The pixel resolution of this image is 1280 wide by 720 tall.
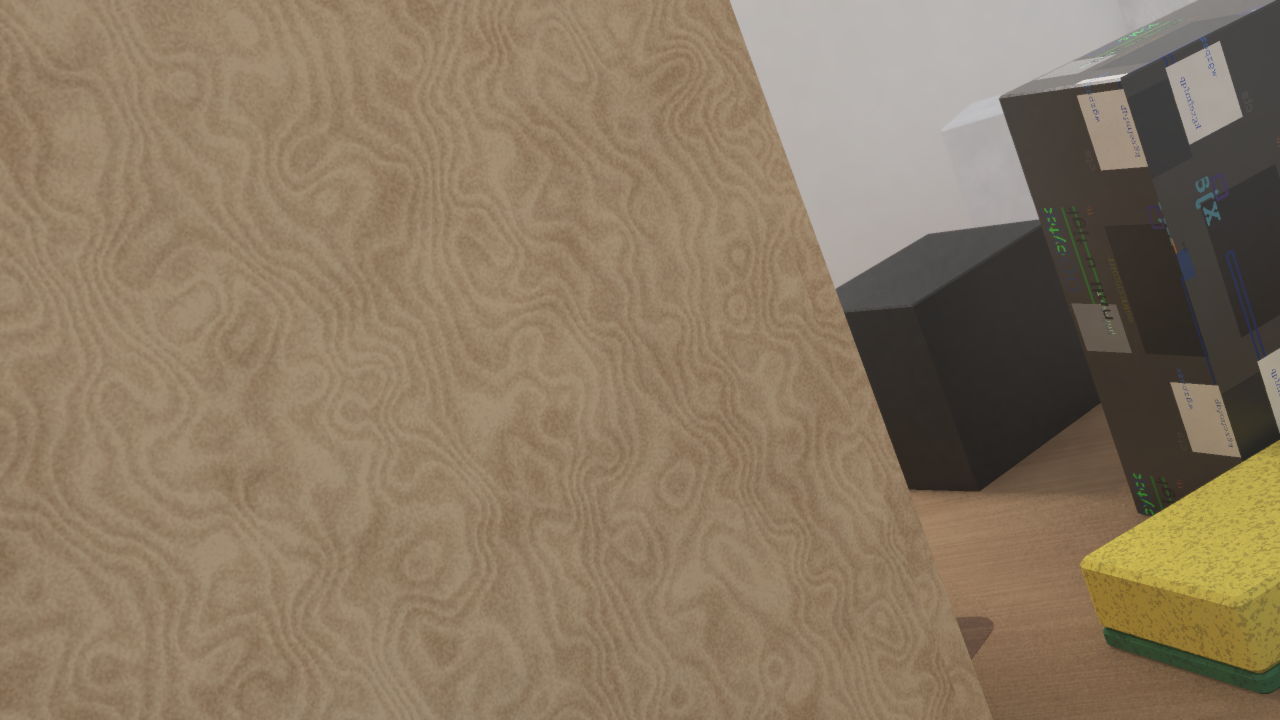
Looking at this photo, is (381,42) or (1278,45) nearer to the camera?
(381,42)

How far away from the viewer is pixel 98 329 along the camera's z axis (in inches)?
12.10

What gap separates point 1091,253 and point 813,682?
0.243m

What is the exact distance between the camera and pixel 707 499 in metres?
0.390

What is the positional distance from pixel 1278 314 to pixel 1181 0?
12.046ft

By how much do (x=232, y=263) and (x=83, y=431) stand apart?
41mm

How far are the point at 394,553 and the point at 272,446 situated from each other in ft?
0.107

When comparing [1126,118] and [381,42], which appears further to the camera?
[1126,118]

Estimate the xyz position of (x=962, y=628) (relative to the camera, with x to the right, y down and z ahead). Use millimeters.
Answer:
(108, 90, 600)

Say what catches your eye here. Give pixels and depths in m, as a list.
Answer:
- box (969, 352): 0.711 m

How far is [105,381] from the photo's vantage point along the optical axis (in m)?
0.308

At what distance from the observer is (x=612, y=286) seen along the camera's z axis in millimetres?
377

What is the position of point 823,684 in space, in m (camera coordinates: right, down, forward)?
(0.042, 0.074, 0.408)

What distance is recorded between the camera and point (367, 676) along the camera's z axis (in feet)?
1.101

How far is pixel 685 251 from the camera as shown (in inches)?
15.34

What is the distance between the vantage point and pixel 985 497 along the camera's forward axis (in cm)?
70.4

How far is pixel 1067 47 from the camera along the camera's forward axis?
423.4cm

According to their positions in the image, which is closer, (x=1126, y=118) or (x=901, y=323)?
(x=1126, y=118)
